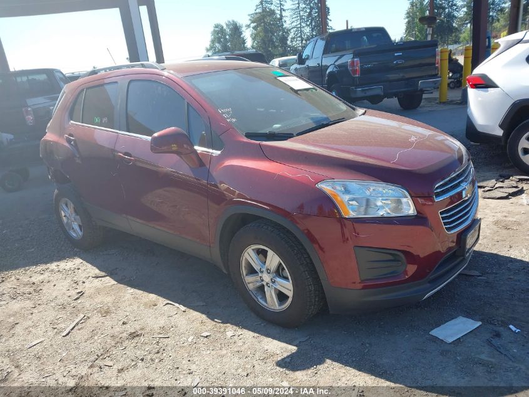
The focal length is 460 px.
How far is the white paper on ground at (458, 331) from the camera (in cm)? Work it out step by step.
Edges: (429, 333), (481, 322)
Physical size ≈ 34.1 cm
Size in the image = √((481 - 429)² + (333 - 322)²) = 53 px
Depth = focal length · physical size / size in the image = 460 · 34.1 / 53 = 296.0 cm
